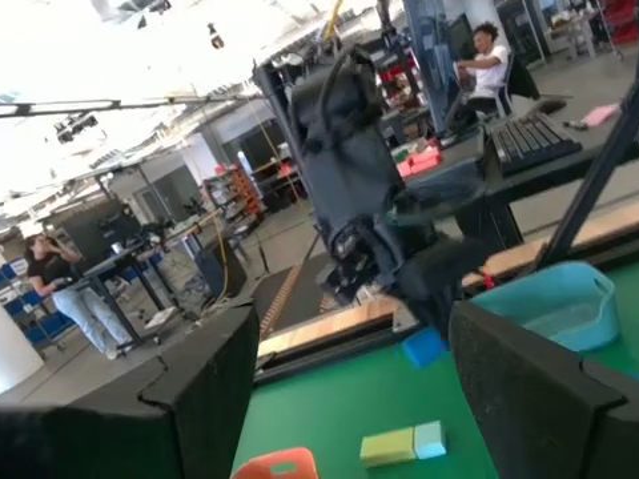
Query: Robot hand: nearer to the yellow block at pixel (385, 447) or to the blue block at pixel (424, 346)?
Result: blue block
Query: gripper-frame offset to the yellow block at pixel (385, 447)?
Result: right by 0.063 m, down by 0.308 m, forward by 0.262 m
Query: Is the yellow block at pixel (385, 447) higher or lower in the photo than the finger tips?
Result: lower
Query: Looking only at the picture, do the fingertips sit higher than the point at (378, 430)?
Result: yes
